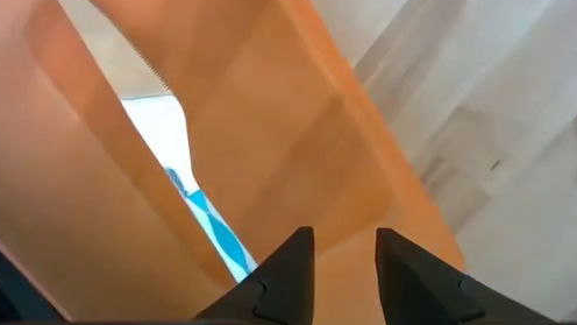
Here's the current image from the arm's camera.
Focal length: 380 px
What's the 3D distance the orange bin at [273, 115] to the blue-handled knife at [198, 202], in m? A rough figure will do. Tell me briefly.
=> About 0.06 metres apart.
From the camera, how far is point [545, 29], in m? A rough figure will do. Tell me briefly.
=> Looks like 0.16 metres.
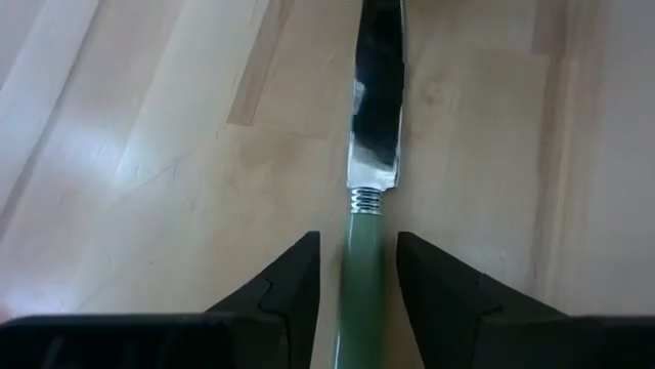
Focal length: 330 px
What's the 3D distance the green-handled knife at [360, 269] to point [630, 314], in m? A rough figure will do. Tell me briefly.
=> About 0.08 metres apart.
From the camera, how far is point [425, 272], in m? A rough figure will do. Tell me briefly.
=> Looks like 0.08 metres.
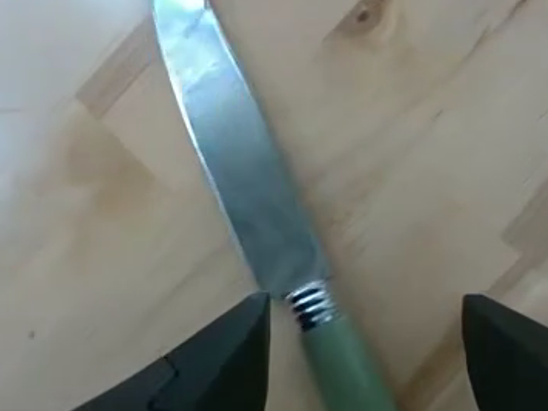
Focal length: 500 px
What's the 3D distance point [369, 40] to the green-handled knife at [286, 254], in m? A rough figure will do. Tell me briefly.
=> About 0.06 metres apart.
From the camera, how far is the green-handled knife at [286, 254], in m? A rough figure will do. Tell me briefly.
=> Looks like 0.12 metres.
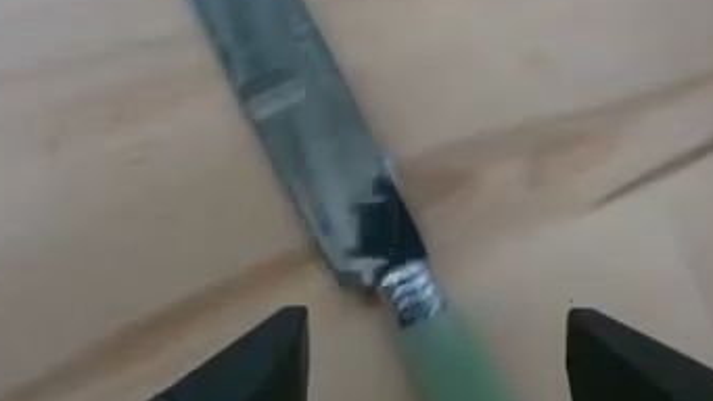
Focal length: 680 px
What's the 3D distance point [210, 128] to the green-handled knife at [329, 211], in m? A rough figure will do. Tell me briefly.
=> About 0.03 metres apart.
From the camera, how far is the green-handled knife at [329, 211], in m? A rough figure will do. Tell me briefly.
=> Looks like 0.13 metres.
